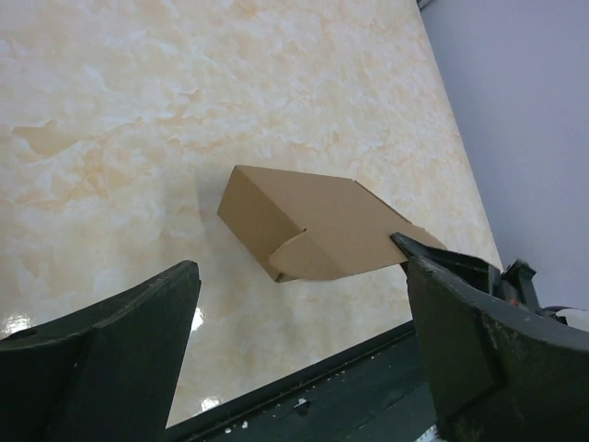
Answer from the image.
Tell me the gap between the fingertips and the box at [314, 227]. Answer in centimeters. No need to be exact. Format: JSON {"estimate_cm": 12}
